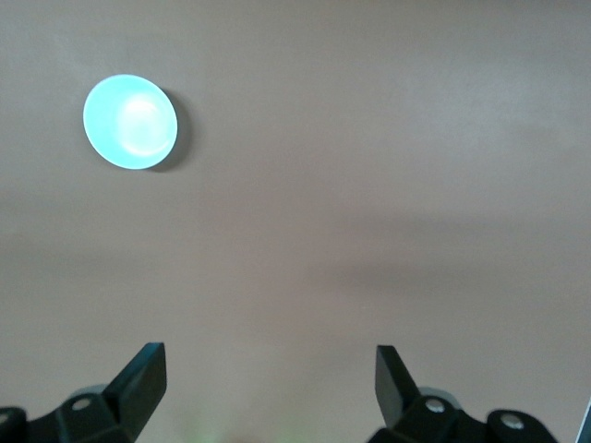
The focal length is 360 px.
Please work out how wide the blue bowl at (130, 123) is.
124 mm

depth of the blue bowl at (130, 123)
507 mm

